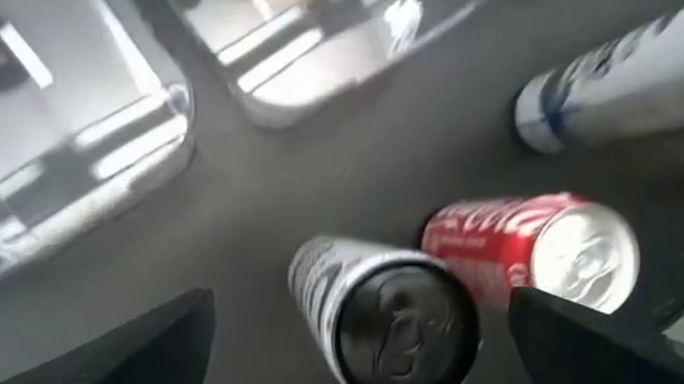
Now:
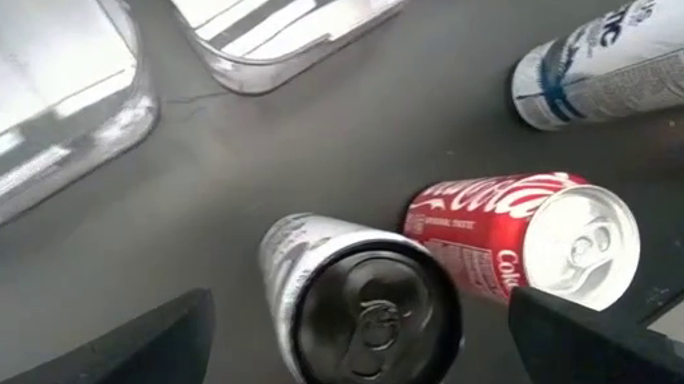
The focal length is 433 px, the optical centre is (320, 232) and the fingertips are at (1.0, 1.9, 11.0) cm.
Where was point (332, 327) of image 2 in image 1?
[368, 334]
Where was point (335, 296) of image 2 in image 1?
[370, 308]
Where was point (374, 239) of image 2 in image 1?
[401, 259]
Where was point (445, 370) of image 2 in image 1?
[466, 369]
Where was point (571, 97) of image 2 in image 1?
[569, 124]
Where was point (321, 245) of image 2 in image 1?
[354, 265]
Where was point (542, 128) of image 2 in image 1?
[544, 151]
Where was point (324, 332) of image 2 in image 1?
[361, 339]
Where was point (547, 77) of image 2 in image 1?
[547, 106]
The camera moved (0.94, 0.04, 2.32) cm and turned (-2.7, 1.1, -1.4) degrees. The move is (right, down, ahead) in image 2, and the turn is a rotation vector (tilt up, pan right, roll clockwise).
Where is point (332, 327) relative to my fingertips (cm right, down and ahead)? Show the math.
In image 1: (368, 334)
Lens distortion: small
Corrected for the turn = (368, 334) rotated by (2.7, -1.1, 1.4) degrees = (357, 314)
Parallax in x = 357 - 332 = 25 px
Pixels from centre = 357 - 320 = 37 px
Depth = (focal length * move right - pixels from centre * move ahead) / parallax = (433 * 0.94 - 37 * 2.32) / 25 = (407.02 - 85.84) / 25 = 321.18 / 25 = 12.8 cm
Right of the camera = (x - centre x) * depth / focal length = (332 - 320) * 12.8 / 433 = 0.4 cm
Down from the camera = (y - centre y) * depth / focal length = (327 - 232) * 12.8 / 433 = 2.8 cm
Offset = (right, down, depth) - fingertips = (0.4, 2.8, 12.8) - (1.0, 1.9, 11.0) = (-0.6, 0.9, 1.8) cm
Is that point where the fingertips would close? maybe
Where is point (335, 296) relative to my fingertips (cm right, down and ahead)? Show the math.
In image 1: (370, 308)
Lens distortion: small
Corrected for the turn = (370, 308) rotated by (2.7, -1.1, 1.4) degrees = (360, 288)
Parallax in x = 360 - 335 = 25 px
Pixels from centre = 360 - 320 = 40 px
Depth = (focal length * move right - pixels from centre * move ahead) / parallax = (433 * 0.94 - 40 * 2.32) / 25 = (407.02 - 92.8) / 25 = 314.22 / 25 = 12.6 cm
Right of the camera = (x - centre x) * depth / focal length = (335 - 320) * 12.6 / 433 = 0.4 cm
Down from the camera = (y - centre y) * depth / focal length = (296 - 232) * 12.6 / 433 = 1.9 cm
Offset = (right, down, depth) - fingertips = (0.4, 1.9, 12.6) - (1.0, 1.9, 11.0) = (-0.6, 0.0, 1.6) cm
Is that point where the fingertips would close? no
